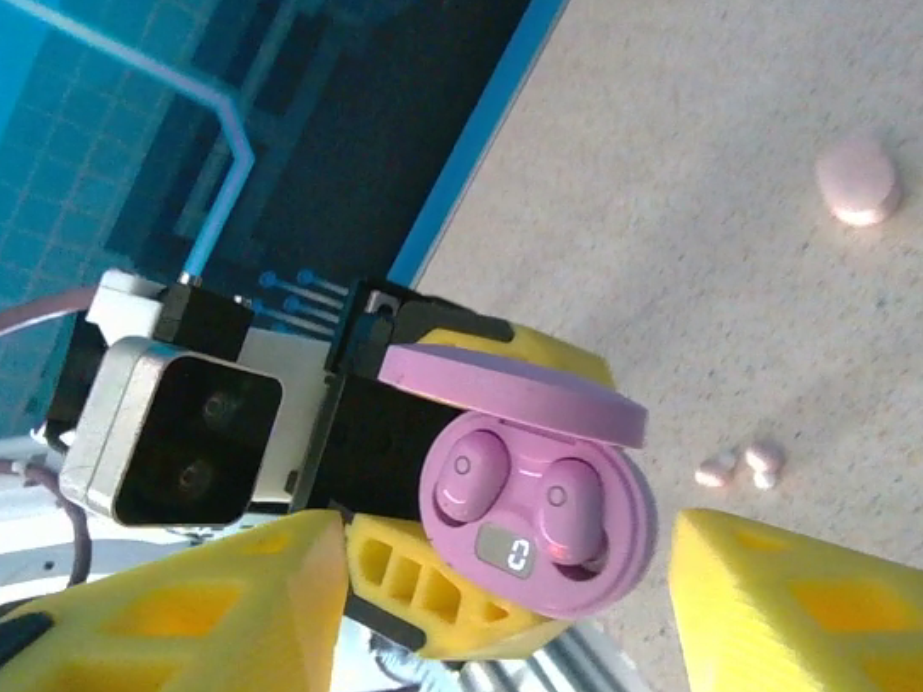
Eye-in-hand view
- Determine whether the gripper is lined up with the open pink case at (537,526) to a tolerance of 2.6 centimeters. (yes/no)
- no
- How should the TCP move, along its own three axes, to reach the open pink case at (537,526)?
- right: 0.7 centimeters, then down: 3.6 centimeters, then forward: 3.9 centimeters
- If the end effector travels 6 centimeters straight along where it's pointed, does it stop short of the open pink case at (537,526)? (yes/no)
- no
